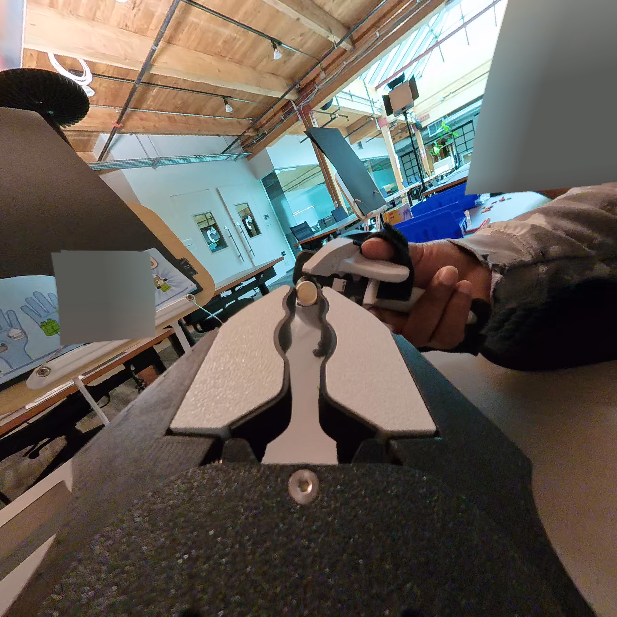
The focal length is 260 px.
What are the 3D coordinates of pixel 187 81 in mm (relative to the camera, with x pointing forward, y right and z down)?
(3805, -1783, -3332)

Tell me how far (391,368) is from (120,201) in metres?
0.56

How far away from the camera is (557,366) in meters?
0.23

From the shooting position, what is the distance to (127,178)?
4.29 metres

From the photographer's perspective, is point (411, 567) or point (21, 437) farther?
point (21, 437)

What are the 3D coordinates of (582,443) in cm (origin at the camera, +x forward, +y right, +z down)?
(17.5, 18.5, 9.1)

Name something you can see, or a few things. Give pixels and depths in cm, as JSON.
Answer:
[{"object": "open light-blue instruction booklet", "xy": [23, 330], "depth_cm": 28.6}]

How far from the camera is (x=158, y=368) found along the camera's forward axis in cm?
187.2

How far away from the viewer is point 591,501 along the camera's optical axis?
5.81 inches

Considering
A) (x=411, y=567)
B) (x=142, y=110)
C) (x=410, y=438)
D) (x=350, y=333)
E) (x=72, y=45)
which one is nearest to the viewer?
(x=411, y=567)

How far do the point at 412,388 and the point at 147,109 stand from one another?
5.65 metres

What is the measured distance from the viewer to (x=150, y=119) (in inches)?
162.58

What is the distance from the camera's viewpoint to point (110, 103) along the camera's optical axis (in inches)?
141.77

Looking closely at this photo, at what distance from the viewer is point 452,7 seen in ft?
13.30

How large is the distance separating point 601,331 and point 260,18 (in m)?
4.91

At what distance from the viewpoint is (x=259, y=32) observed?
3463 millimetres

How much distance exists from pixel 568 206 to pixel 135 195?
5.48 m

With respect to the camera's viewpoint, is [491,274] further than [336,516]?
Yes
